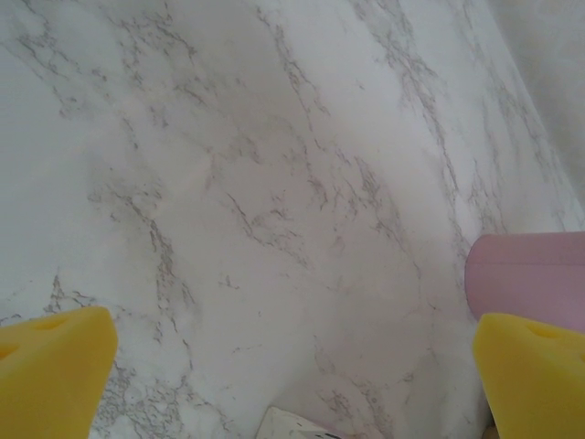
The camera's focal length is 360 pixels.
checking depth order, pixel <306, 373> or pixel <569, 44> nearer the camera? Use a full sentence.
Between pixel <306, 373> and pixel <569, 44>, the one more in the foreground is pixel <306, 373>.
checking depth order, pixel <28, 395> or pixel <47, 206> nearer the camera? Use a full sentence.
Between pixel <28, 395> and pixel <47, 206>, the one more in the foreground is pixel <28, 395>.
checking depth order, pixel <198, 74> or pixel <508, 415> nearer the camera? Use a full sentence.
Between pixel <198, 74> and pixel <508, 415>, the one more in the foreground is pixel <508, 415>.
